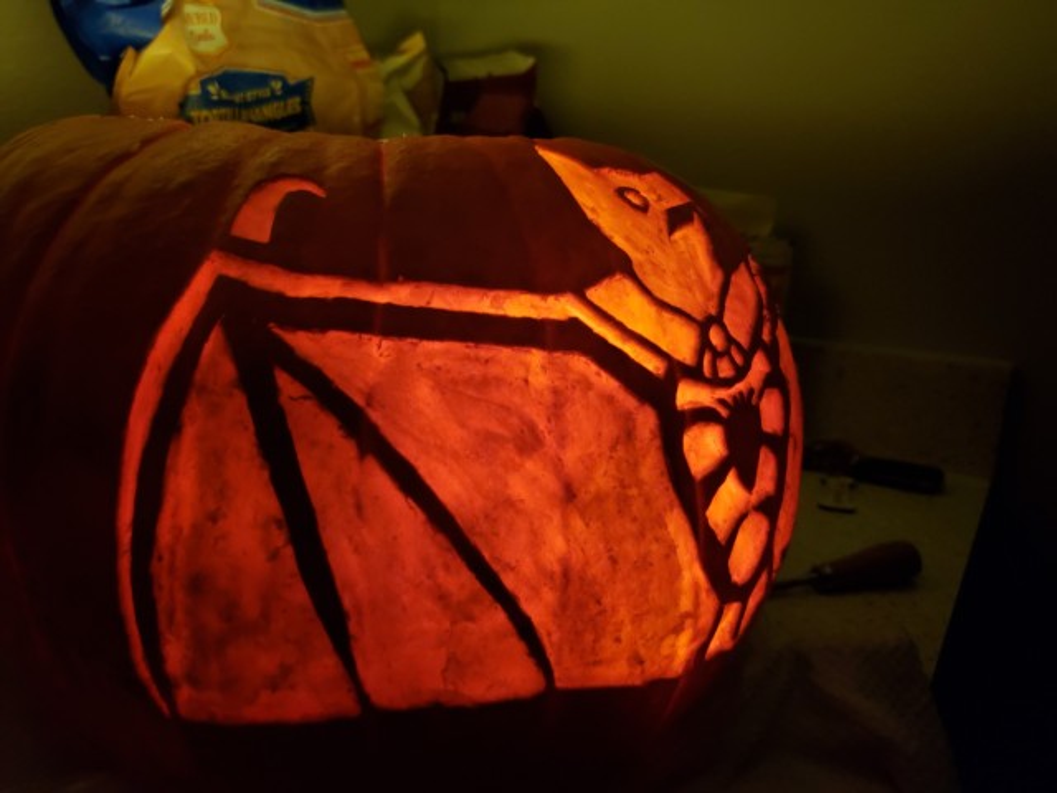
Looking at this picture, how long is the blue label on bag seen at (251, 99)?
9.0 centimeters
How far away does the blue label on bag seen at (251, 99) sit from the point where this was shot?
111.0 centimeters
